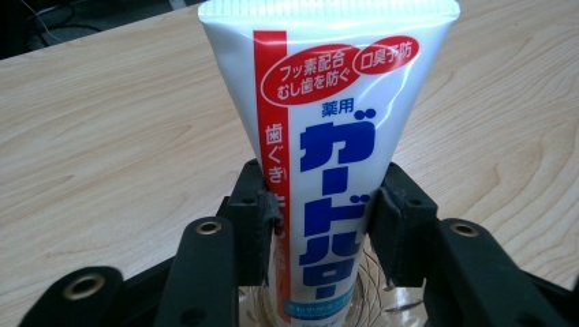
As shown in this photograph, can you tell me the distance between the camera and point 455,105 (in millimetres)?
267

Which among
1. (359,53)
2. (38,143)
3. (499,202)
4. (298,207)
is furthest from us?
(38,143)

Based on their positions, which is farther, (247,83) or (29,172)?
(29,172)

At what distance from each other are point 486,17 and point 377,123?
36.9 centimetres

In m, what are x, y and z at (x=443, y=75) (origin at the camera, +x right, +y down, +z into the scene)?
(0.149, -0.086, 0.287)

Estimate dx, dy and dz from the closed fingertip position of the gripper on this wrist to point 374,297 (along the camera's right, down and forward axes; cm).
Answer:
(4.4, 7.7, 7.1)

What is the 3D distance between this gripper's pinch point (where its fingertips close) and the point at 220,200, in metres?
0.12

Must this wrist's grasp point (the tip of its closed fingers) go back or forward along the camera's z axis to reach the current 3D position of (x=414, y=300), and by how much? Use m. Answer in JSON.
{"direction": "forward", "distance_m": 0.071}

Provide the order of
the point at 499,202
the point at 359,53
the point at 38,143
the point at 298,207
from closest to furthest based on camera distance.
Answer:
the point at 359,53 < the point at 298,207 < the point at 499,202 < the point at 38,143

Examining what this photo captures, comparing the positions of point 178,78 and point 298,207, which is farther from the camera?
point 178,78

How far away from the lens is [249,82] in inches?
2.57

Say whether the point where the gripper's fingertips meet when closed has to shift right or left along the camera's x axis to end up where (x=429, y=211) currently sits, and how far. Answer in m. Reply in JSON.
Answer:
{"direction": "right", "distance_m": 0.025}

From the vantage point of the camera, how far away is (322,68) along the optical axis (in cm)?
6.3

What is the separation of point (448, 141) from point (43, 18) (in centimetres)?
184.5

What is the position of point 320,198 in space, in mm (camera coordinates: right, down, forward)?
(9, 10, 84)

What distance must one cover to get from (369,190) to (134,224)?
0.615 feet

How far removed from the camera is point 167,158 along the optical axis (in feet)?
0.79

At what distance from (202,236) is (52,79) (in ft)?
1.05

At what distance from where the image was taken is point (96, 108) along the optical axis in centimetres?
26.7

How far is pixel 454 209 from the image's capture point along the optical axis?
8.51 inches

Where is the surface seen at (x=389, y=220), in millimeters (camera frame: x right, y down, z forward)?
(27, 15, 80)

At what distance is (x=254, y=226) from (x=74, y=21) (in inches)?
70.85

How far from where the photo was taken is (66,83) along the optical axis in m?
0.28

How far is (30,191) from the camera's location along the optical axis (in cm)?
22.5

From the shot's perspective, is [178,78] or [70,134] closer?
[70,134]

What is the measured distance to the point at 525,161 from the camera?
0.777 feet

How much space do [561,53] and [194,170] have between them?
38.1cm
